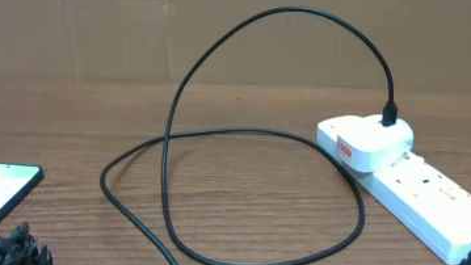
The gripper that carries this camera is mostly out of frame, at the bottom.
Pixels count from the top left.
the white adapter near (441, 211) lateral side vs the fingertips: Right.
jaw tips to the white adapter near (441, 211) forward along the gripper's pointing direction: 206 millimeters.
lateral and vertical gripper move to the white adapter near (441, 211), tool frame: Right: 143 millimeters, then down: 152 millimeters.
